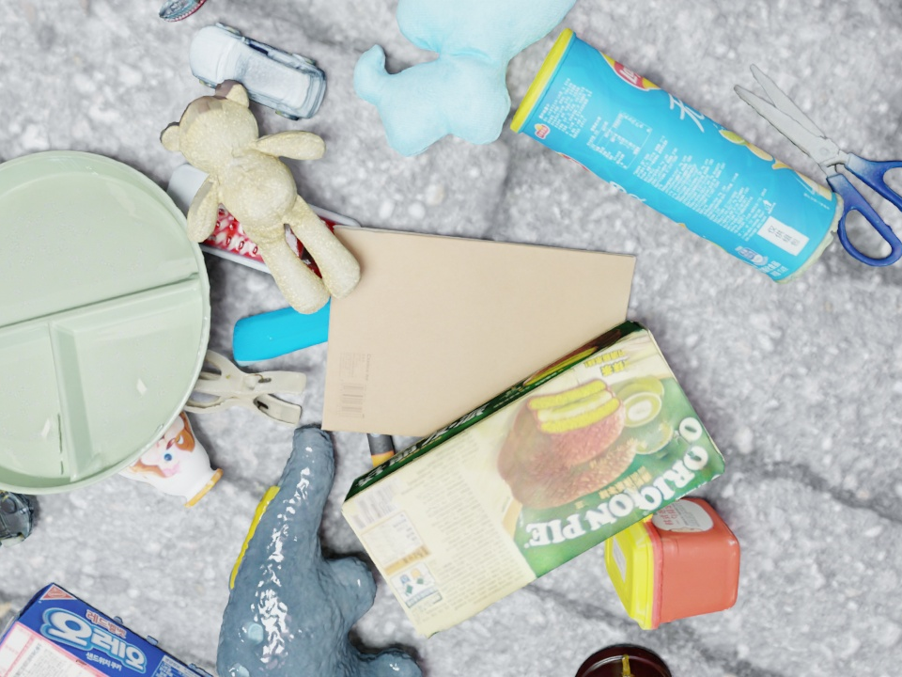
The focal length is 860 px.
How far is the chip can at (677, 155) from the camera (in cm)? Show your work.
Edges: (536, 77), (828, 245)
Physical size across the view: about 21.9 cm
Size in the image = sqrt((828 - 536)^2 + (245 - 77)^2) = 337 px
Depth = focal length * physical size / size in the image = 860 * 21.9 / 337 = 55.9 cm
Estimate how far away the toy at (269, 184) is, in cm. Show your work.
Edges: (231, 80), (297, 312)
Physical size across the view: about 15.6 cm
Size in the image = sqrt((297 - 231)^2 + (312 - 80)^2) = 241 px
Depth = focal length * physical size / size in the image = 860 * 15.6 / 241 = 55.7 cm
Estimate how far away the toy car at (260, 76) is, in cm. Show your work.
Edges: (190, 44), (324, 98)
Physical size across the view: about 9.5 cm
Size in the image = sqrt((324 - 190)^2 + (98 - 44)^2) = 144 px
Depth = focal length * physical size / size in the image = 860 * 9.5 / 144 = 56.7 cm
